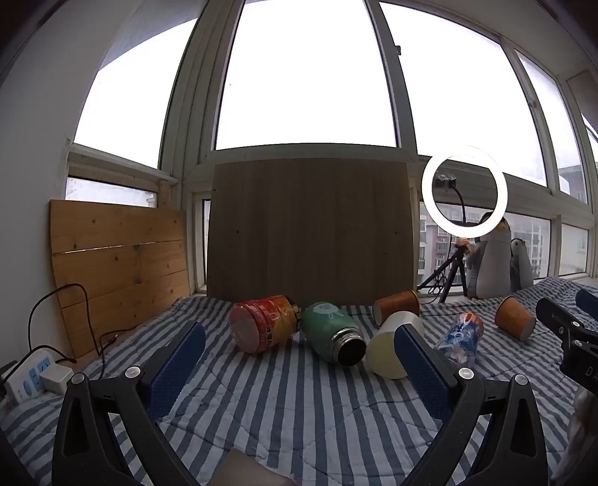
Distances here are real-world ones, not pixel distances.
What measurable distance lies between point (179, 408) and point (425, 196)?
70.1cm

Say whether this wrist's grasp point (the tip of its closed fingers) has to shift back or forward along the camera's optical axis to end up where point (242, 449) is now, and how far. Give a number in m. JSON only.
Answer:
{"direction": "forward", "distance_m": 0.018}

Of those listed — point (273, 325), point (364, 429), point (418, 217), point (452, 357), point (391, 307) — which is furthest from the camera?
point (418, 217)

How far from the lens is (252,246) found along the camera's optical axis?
0.586 m

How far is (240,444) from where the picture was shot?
0.154 m

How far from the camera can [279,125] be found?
0.641 metres

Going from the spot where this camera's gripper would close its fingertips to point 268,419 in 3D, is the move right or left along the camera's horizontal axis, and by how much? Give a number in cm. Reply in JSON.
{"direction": "left", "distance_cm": 3.3}

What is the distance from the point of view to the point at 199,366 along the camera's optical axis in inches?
11.19

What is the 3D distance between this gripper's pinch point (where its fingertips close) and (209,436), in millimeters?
168

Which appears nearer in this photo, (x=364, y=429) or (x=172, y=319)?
(x=364, y=429)

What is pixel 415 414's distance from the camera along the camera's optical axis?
0.184 metres

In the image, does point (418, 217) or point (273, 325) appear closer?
point (273, 325)

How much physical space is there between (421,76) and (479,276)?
29.26 inches

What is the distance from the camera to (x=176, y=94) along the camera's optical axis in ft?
1.881

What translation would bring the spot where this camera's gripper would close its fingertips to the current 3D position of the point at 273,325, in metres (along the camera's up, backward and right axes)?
(-0.071, -0.203, -0.040)

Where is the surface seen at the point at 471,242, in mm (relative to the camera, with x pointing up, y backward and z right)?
(44, -632, 587)

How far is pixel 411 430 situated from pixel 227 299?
52.6 cm

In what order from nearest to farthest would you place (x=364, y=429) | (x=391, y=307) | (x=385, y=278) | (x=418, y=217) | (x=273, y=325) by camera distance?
1. (x=364, y=429)
2. (x=273, y=325)
3. (x=391, y=307)
4. (x=385, y=278)
5. (x=418, y=217)

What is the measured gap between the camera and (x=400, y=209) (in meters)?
0.561

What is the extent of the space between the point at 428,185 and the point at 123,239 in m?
0.775

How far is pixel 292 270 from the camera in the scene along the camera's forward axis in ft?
1.885

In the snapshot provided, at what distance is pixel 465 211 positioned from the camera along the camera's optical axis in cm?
57.2

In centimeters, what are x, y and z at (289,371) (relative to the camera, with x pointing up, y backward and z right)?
(-16.3, -29.4, -1.5)

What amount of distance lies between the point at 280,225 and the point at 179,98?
1.947ft

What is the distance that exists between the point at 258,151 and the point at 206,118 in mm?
241

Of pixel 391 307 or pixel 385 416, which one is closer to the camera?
pixel 385 416

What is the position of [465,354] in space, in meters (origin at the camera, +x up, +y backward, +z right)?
(-0.125, -0.214, 0.209)
